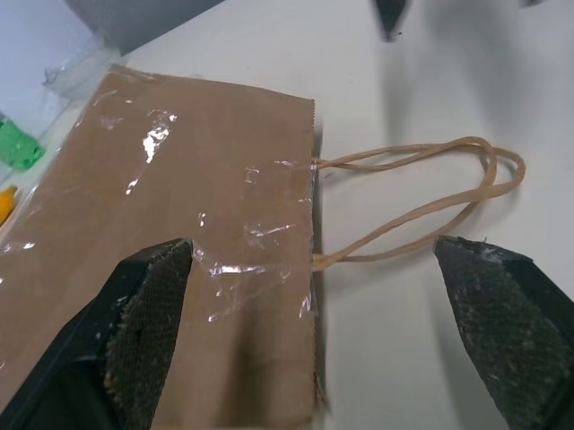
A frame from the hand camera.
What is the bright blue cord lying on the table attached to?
The cord is tan rather than bright blue, and it is attached to the edge of the flat brown item.
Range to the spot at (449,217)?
Approximately 160 millimeters
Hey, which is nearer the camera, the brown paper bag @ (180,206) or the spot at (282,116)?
The brown paper bag @ (180,206)
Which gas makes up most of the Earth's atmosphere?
Nitrogen
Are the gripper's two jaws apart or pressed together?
Apart
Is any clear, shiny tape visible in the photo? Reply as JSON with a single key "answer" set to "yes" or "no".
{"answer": "yes"}
